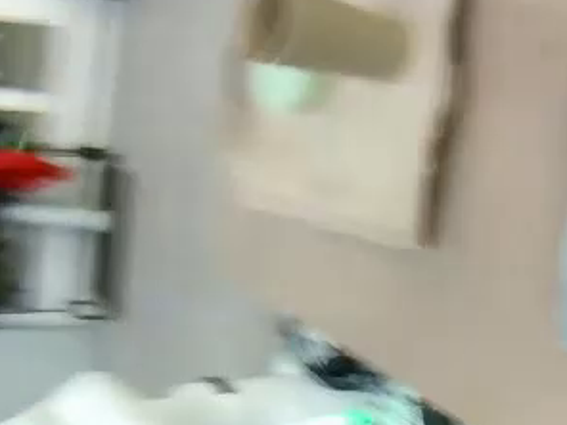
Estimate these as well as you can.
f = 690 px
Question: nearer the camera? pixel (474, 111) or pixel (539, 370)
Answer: pixel (539, 370)

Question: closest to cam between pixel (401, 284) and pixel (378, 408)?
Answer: pixel (401, 284)

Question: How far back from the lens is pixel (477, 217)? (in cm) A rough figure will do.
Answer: 64

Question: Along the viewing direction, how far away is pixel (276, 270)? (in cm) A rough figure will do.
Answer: 93

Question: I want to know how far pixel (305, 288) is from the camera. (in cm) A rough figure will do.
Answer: 87

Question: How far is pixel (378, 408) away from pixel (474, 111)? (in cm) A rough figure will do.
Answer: 48

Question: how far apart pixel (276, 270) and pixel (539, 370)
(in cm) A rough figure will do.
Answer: 44

